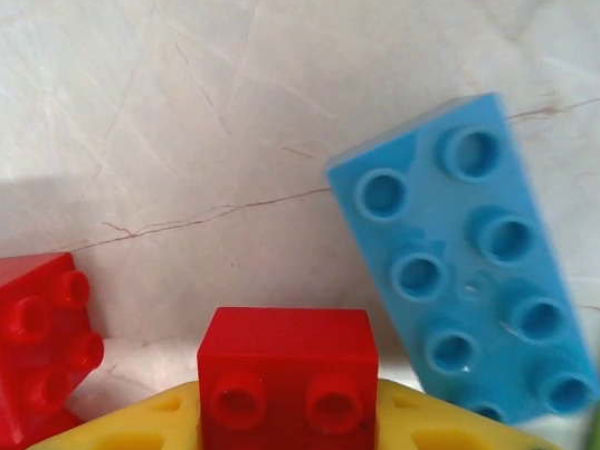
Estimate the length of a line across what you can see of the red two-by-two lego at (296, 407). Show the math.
True span ≈ 3.0 cm
Opposite edges: (200, 407), (374, 407)
Span in the image = 374 - 200 = 174 px
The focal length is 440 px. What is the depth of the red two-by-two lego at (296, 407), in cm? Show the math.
Distance = focal length × true span / span in the image = 440 × 3.0 / 174 = 7.6 cm
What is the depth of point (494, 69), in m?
0.09
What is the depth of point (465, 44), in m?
0.09
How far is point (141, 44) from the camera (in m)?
0.09
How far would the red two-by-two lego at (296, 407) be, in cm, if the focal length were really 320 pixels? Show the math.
Distance = focal length × true span / span in the image = 320 × 3.0 / 174 = 5.5 cm
